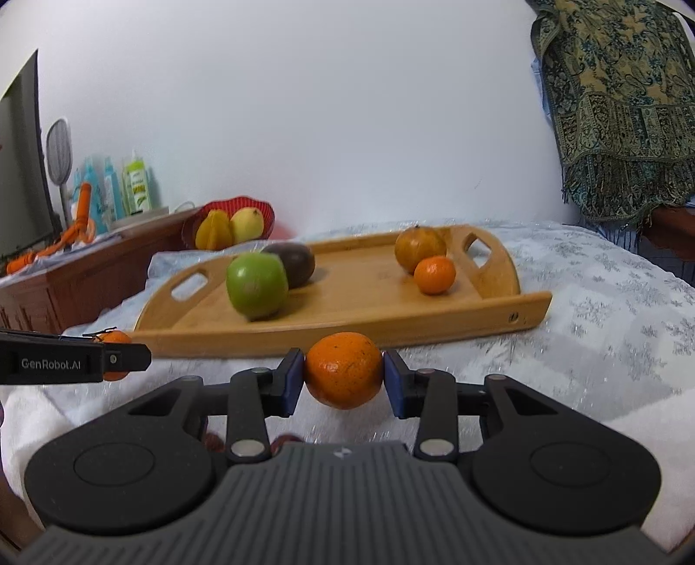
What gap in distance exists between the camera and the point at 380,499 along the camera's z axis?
44 mm

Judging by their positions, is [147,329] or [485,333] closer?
[485,333]

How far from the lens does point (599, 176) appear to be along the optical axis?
0.469 meters

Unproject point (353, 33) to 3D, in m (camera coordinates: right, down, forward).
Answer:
(0.021, -0.586, 0.615)

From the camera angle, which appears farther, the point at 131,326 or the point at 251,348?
the point at 131,326

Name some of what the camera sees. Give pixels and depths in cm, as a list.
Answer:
- pale patterned cloth [608, 313]: 19.9 cm

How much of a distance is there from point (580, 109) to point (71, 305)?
1052 mm

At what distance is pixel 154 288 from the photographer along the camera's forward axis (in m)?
0.492

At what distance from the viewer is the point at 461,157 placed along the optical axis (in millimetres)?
676

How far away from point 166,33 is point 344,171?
752mm

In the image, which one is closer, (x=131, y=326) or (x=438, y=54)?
(x=131, y=326)

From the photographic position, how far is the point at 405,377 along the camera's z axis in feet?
0.334

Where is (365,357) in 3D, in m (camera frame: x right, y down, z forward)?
(0.008, 0.032, 0.125)

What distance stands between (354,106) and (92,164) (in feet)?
2.154

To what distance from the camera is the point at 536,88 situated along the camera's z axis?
0.574 m

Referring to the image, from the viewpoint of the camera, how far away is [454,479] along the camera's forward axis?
0.047 metres

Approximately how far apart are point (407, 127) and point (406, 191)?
5.92 inches

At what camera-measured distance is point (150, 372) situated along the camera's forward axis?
239mm
